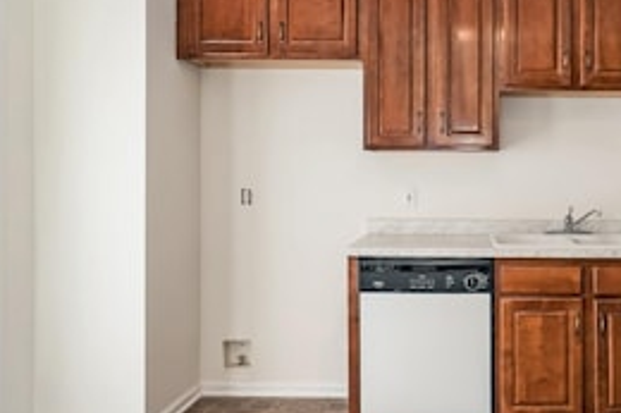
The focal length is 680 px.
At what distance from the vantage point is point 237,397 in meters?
4.17

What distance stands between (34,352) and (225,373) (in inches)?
39.6

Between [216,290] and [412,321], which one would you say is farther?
[216,290]

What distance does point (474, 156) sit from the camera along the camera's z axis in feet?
12.6

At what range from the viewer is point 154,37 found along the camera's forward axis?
361cm

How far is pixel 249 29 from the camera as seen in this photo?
3735mm

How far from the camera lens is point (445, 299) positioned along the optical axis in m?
3.23

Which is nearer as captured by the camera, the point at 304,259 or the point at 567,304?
the point at 567,304

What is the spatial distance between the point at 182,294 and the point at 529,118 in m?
2.15

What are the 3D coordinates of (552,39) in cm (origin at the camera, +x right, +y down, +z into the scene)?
(126, -88, 336)

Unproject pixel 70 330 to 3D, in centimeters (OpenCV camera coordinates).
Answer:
(-109, 59, 364)

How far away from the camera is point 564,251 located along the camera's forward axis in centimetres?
308

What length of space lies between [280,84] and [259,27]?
1.47 ft

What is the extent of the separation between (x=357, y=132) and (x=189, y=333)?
1461mm

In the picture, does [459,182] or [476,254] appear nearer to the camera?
[476,254]

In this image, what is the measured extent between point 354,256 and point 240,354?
4.02 feet

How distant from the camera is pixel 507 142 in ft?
12.4

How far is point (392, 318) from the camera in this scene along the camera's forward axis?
329cm

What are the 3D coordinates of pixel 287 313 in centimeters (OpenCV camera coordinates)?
(-10, 62, 414)

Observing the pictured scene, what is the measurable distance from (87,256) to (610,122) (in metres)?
2.81

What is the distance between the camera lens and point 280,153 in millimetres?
4112
